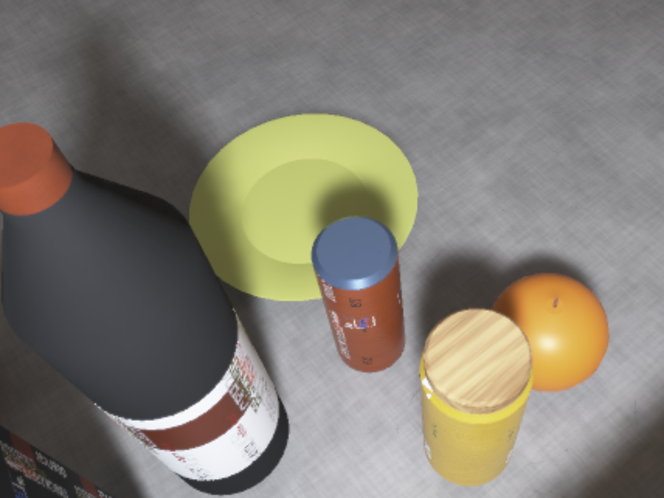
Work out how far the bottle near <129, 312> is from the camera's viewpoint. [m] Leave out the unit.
0.303
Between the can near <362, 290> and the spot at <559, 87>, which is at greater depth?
spot at <559, 87>
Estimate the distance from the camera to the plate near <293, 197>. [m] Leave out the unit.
0.630
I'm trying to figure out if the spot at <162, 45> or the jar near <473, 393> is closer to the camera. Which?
jar near <473, 393>
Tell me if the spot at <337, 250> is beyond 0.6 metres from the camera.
no
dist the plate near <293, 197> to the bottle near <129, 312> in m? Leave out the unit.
0.337
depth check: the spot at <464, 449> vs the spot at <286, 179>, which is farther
spot at <286, 179>
